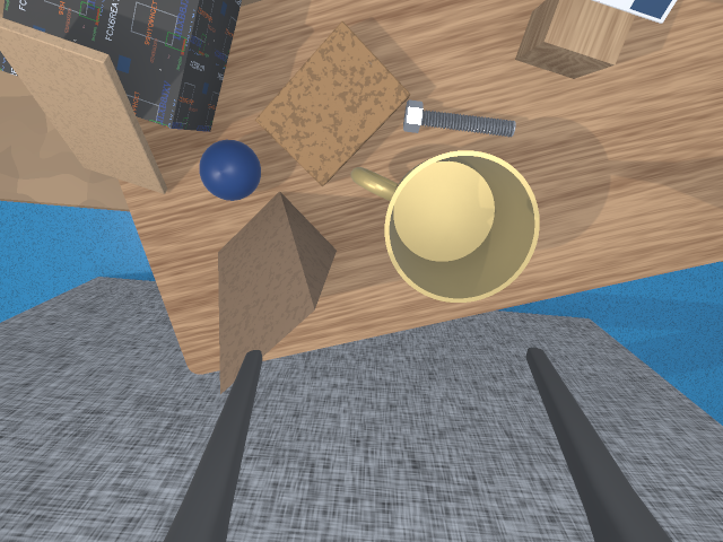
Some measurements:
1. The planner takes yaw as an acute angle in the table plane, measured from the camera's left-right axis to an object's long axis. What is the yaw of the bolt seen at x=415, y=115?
about 7 degrees
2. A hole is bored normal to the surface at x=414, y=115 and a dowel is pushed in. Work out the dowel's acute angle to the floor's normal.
about 1 degree
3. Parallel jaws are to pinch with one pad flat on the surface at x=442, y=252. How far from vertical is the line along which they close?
about 0 degrees
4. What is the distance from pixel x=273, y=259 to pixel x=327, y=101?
about 11 centimeters
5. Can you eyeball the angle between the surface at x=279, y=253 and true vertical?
about 24 degrees
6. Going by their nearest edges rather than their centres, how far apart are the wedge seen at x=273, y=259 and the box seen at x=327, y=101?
about 3 centimeters
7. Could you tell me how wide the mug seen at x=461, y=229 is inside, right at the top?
about 9 centimeters
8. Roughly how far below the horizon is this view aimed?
about 75 degrees
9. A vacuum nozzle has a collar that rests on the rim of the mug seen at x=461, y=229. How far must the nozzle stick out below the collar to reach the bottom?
about 8 centimeters
